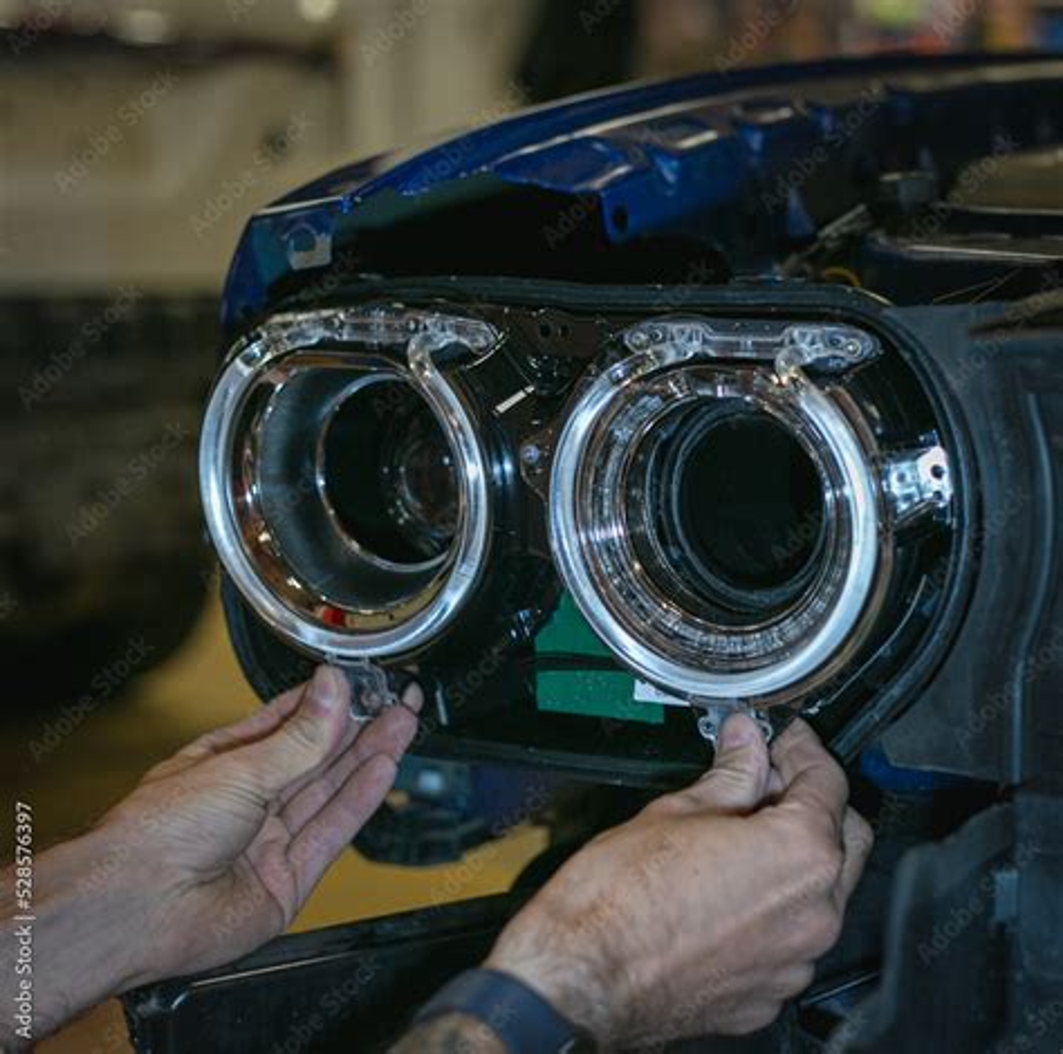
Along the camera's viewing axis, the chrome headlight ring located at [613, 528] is 115 cm out.
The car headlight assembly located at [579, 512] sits 114 cm from the camera.
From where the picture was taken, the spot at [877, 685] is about 109 cm away.
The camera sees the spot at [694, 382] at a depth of 110 cm.
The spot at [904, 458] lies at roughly 106 cm from the camera.
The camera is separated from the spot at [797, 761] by 110 cm.
